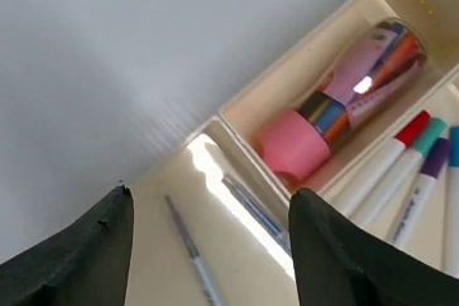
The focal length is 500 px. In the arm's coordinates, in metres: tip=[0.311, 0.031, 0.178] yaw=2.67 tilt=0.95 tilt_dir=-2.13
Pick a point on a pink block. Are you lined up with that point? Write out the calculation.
Pink block: at (292, 145)
Going straight down, the gripper lands at: (182, 185)
Offset right in the picture ≈ 0.066 m
Offset up in the picture ≈ 0.025 m
Picture right, in the arm's axes = (cos(yaw), sin(yaw)) = (cos(2.67), sin(2.67)) = (-0.891, 0.454)
Picture up, in the arm's axes = (-sin(yaw), cos(yaw)) = (-0.454, -0.891)
Move = offset right × picture right + offset up × picture up = 0.066 × (-0.891, 0.454) + 0.025 × (-0.454, -0.891) = (-0.070, 0.008) m
Goal = tip + move = (0.311, 0.031) + (-0.070, 0.008) = (0.241, 0.039) m
Length of the move = √((-0.070)² + 0.008²) = 0.070 m
Lined up (within 0.02 m)? 0.070 ≥ 0.02, so no
